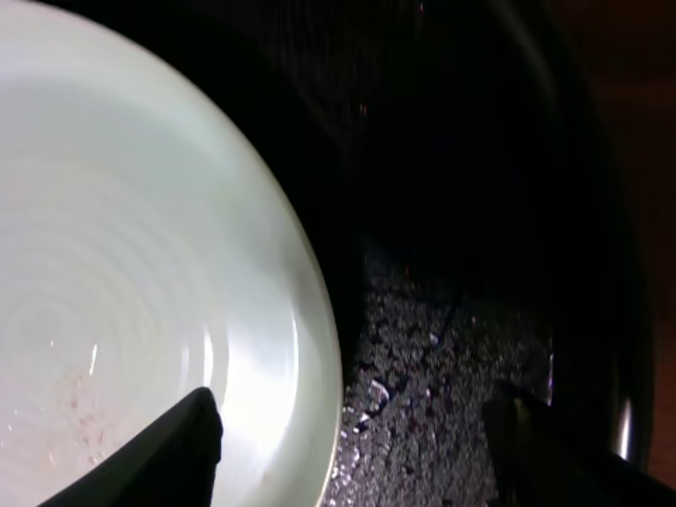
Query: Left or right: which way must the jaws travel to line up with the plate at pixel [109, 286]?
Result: left
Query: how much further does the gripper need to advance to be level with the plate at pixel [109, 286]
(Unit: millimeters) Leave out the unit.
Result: 26
